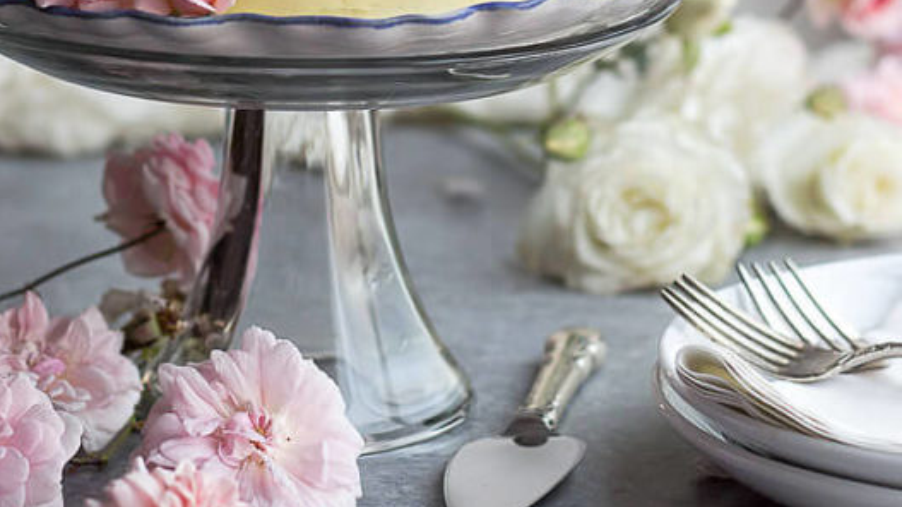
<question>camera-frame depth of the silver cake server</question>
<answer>86.8 centimetres</answer>
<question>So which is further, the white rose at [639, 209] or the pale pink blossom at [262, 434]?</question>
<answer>the white rose</answer>
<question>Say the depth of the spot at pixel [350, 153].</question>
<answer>90.9 centimetres</answer>
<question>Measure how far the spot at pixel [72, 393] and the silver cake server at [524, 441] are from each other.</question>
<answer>12.3 centimetres</answer>
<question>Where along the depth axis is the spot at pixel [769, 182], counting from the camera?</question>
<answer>110.0 centimetres</answer>
